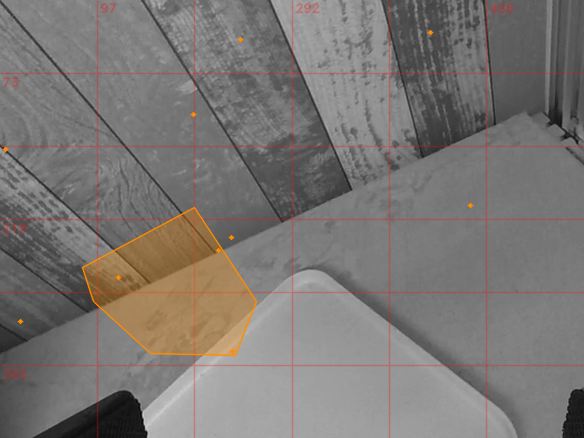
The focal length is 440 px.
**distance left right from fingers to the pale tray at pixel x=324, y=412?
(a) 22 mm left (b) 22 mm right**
(a)

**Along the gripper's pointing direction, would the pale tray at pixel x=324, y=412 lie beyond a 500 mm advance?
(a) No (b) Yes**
(a)

